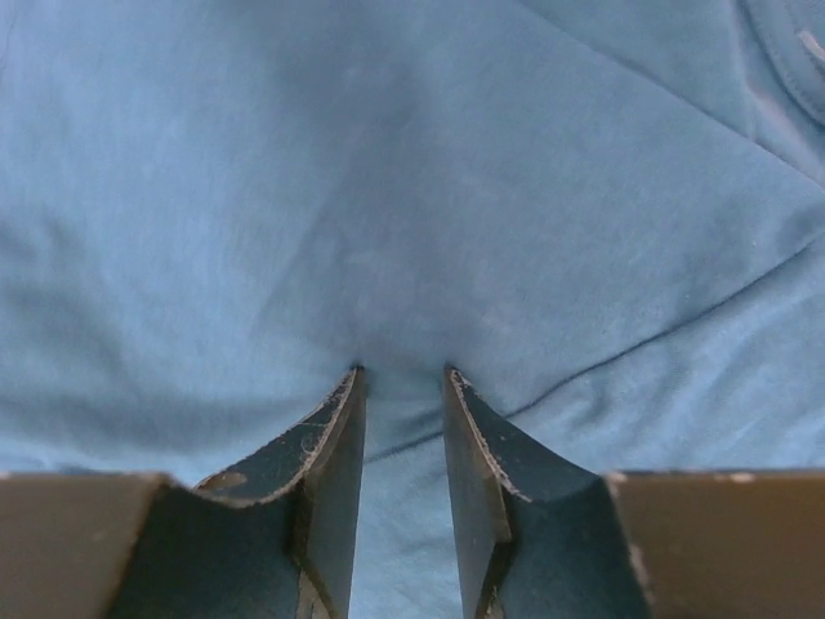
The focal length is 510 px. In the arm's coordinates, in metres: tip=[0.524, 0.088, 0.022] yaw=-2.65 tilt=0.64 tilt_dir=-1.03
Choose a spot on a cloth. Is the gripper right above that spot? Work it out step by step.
Cloth: pixel (560, 199)
Spot straight below the gripper: (404, 373)
Error right in the picture ≈ 0.044 m
Error up in the picture ≈ 0.052 m
Picture right, in the arm's axes = (cos(yaw), sin(yaw)) = (cos(-2.65), sin(-2.65)) = (-0.882, -0.472)
Picture up, in the arm's axes = (-sin(yaw), cos(yaw)) = (0.472, -0.882)
Move = error right × picture right + error up × picture up = 0.044 × (-0.882, -0.472) + 0.052 × (0.472, -0.882) = (-0.014, -0.067) m
New position = tip + move = (0.524, 0.088) + (-0.014, -0.067) = (0.510, 0.021) m
Distance to move = √((-0.014)² + (-0.067)²) = 0.068 m
Lined up (within 0.02 m)? 0.068 ≥ 0.02, so no
